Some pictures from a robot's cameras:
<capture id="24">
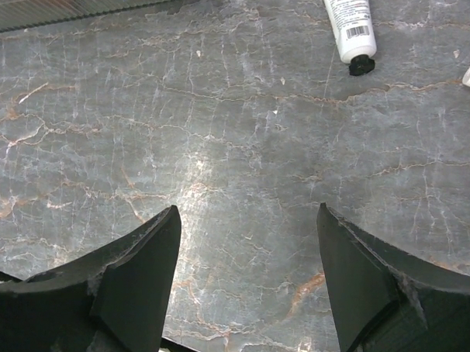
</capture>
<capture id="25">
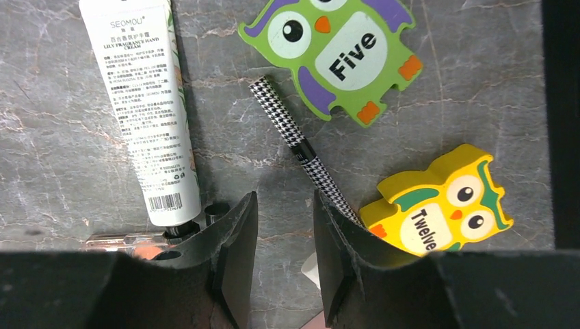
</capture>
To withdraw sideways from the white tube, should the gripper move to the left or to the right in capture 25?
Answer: right
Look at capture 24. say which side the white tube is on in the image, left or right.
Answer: right
